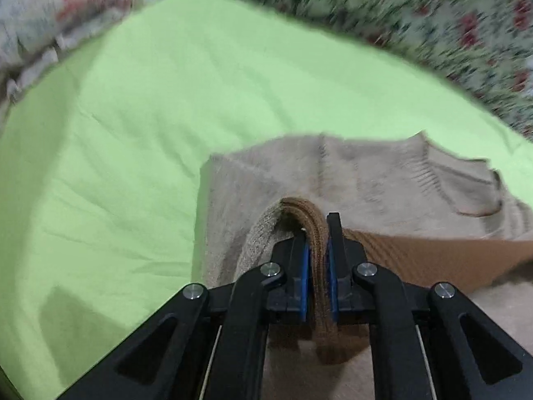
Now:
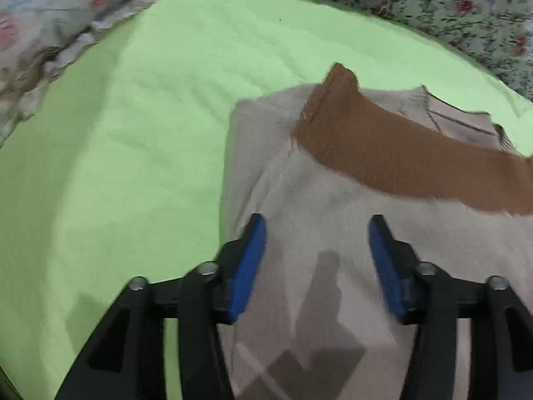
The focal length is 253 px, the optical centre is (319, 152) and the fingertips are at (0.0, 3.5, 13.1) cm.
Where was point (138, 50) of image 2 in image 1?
[102, 77]
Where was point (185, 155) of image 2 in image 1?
[149, 218]
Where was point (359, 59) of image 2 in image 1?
[351, 99]
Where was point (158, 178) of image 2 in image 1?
[120, 242]
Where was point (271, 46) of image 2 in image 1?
[253, 82]
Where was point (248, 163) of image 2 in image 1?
[223, 236]
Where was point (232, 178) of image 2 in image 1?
[204, 252]
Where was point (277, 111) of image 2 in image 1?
[256, 171]
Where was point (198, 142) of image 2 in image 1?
[164, 202]
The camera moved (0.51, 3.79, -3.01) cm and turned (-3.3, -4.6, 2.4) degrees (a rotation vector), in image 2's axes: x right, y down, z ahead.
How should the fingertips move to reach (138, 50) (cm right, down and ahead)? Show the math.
In image 1: (102, 77)
Lens distortion: too large to triangulate
Depth by eye ≈ 19.7 cm
Right of the camera ≈ -18.8 cm
Down from the camera ≈ -10.6 cm
Offset = (right, down, depth) − fingertips = (-18.8, -10.6, 19.7) − (0.0, 3.5, 13.1) = (-18.8, -14.1, 6.6) cm
Would the fingertips close on that exact spot? no
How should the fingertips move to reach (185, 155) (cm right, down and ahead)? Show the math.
In image 1: (149, 218)
Lens distortion: too large to triangulate
Depth by eye ≈ 17.6 cm
Right of the camera ≈ -10.4 cm
Down from the camera ≈ 0.2 cm
Offset = (right, down, depth) − fingertips = (-10.4, 0.2, 17.6) − (0.0, 3.5, 13.1) = (-10.4, -3.3, 4.5) cm
Would the fingertips close on that exact spot? no
